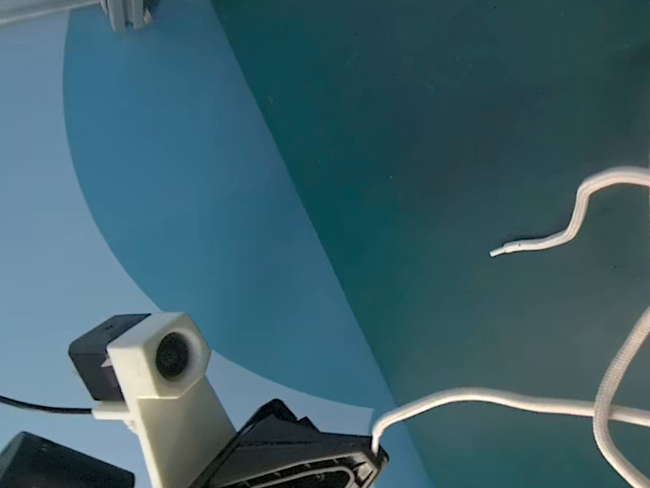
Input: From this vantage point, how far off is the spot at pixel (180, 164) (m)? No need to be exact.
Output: 0.73 meters
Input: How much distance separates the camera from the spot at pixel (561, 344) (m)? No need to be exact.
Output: 0.30 meters
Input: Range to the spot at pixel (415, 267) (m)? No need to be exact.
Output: 0.46 meters
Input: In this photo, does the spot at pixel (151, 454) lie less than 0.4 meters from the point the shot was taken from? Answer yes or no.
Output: yes
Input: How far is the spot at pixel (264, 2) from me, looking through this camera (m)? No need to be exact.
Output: 0.53 meters
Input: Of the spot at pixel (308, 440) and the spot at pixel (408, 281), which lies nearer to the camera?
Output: the spot at pixel (308, 440)
